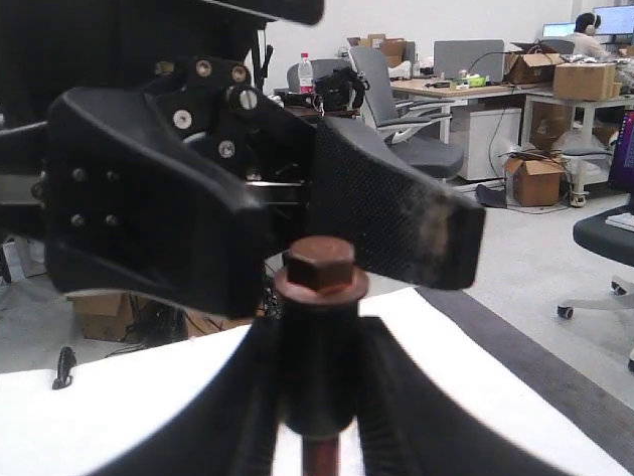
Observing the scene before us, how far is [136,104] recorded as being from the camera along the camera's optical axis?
132mm

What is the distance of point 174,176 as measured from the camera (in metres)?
0.10

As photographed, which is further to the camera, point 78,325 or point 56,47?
point 78,325

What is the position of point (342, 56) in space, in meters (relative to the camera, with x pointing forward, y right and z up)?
(4.707, 0.249, 1.757)

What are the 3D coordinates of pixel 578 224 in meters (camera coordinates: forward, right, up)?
(1.868, 0.987, 0.050)

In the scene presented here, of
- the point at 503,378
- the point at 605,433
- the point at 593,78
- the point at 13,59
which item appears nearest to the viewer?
the point at 13,59

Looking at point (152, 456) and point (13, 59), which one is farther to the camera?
point (13, 59)

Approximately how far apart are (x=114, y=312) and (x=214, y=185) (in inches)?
81.74

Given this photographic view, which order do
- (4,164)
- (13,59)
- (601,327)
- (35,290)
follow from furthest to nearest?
(35,290) > (601,327) > (13,59) > (4,164)

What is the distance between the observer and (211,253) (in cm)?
9.0

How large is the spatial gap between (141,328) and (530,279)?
178.5cm

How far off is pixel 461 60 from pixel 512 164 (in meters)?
0.97

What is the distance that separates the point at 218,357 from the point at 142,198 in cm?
59.2

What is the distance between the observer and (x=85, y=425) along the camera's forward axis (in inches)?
22.38

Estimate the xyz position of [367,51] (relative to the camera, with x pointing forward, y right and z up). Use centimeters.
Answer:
(263.3, 27.6, 101.0)

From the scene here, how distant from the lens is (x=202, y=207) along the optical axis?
91 millimetres

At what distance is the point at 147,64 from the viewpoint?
16.4 cm

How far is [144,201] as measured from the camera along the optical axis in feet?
0.36

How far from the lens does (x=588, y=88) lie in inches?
116.25

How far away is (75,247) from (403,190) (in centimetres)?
8.8

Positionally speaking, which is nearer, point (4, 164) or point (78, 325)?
point (4, 164)

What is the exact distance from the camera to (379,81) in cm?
265.3

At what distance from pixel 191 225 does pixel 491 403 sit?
54.8 cm
